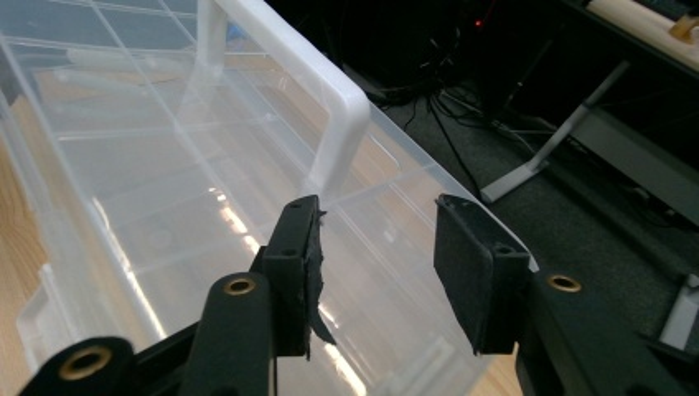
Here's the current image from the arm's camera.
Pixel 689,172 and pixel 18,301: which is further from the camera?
Pixel 689,172 is the more distant one.

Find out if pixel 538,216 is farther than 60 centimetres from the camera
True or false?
True

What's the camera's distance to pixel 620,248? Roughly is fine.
About 147 centimetres.

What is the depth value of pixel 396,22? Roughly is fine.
The camera is 155 centimetres from pixel 396,22.

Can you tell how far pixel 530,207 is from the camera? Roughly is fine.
Roughly 150 centimetres from the viewpoint.

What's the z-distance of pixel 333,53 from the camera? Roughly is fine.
The depth is 153 centimetres.

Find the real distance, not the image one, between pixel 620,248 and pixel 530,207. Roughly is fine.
40 centimetres

